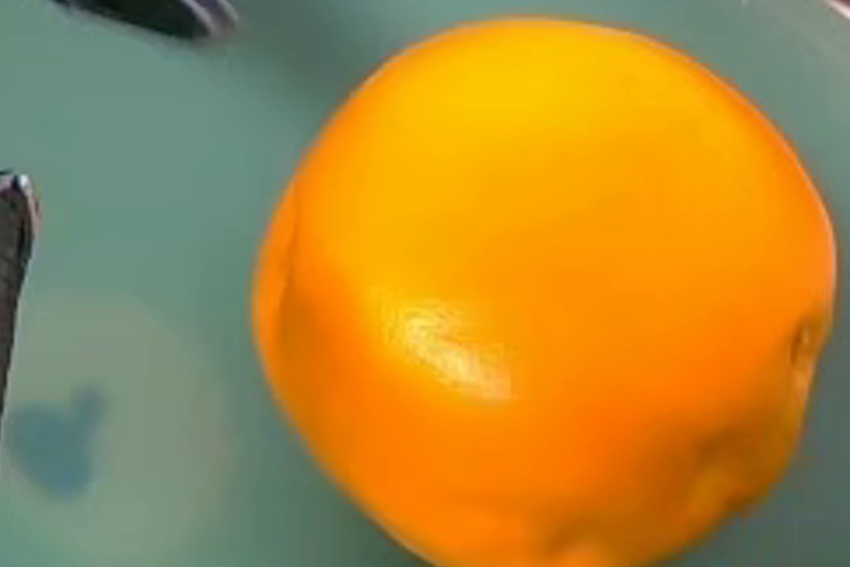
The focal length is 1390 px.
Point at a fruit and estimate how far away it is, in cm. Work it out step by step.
Location: (540, 302)
Edges: (348, 98), (749, 499)
Span in pixels = √((749 − 348)² + (499 − 98)²) = 567 px
Actual span ≈ 6.7 cm
Distance from the camera = focal length × actual span ÷ span in pixels = 1390 × 6.7 ÷ 567 = 16.4 cm
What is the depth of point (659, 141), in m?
0.162
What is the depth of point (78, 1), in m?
0.135
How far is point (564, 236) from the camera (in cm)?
15.3
